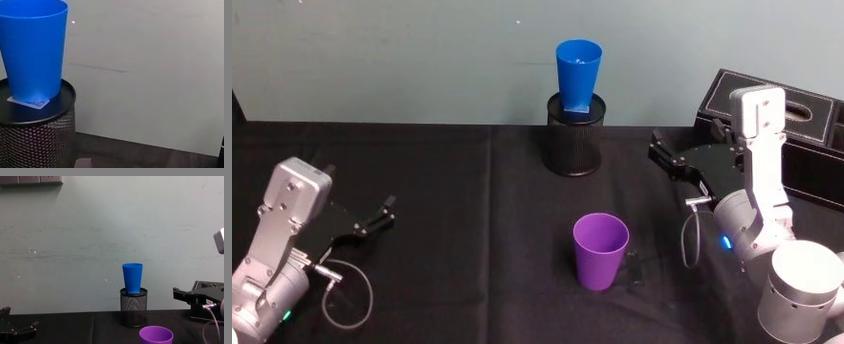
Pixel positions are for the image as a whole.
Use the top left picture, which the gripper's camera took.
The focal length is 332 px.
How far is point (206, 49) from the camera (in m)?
0.593
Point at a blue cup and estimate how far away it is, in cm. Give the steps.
Location: (31, 49)
Opposite edges: (0, 49), (63, 49)
Apparent span = 63 − 0 = 63 px
True span ≈ 5.0 cm
Distance = focal length × true span ÷ apparent span = 332 × 5.0 ÷ 63 = 26.3 cm
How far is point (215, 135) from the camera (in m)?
0.665
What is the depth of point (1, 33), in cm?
25.7
